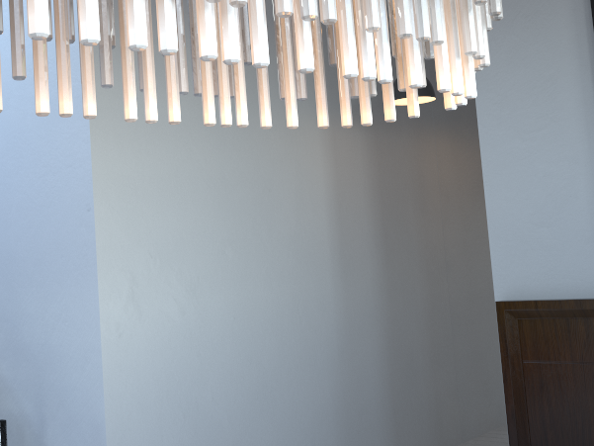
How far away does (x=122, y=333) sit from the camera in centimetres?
442

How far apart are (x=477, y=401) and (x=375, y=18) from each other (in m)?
6.80

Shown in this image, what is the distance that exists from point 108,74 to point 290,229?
4.70 m

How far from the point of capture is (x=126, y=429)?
4.40 meters

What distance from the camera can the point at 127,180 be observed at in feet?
14.8

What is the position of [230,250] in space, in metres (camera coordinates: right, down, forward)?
(-0.38, 0.16, 5.07)

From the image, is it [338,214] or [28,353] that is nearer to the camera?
[28,353]

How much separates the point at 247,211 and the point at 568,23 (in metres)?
2.08

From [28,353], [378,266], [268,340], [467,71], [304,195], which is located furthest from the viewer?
[378,266]

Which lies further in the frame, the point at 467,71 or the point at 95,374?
the point at 95,374

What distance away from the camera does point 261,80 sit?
0.92 metres

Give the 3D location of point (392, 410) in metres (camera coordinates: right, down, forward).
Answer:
(0.66, 1.30, 6.21)

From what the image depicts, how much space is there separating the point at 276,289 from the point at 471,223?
8.39 ft

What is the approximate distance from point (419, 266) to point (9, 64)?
11.0 feet

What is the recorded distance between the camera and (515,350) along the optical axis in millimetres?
4619

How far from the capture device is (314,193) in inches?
225

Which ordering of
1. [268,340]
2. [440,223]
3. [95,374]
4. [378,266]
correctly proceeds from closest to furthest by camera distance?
1. [95,374]
2. [268,340]
3. [378,266]
4. [440,223]

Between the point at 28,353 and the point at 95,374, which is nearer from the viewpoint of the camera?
the point at 95,374

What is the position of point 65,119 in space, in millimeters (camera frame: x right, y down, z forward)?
(-1196, -536, 4476)

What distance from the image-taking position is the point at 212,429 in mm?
4850

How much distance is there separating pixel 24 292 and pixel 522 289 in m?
2.65

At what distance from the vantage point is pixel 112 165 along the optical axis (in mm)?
4446

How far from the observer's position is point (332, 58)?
39.2 inches
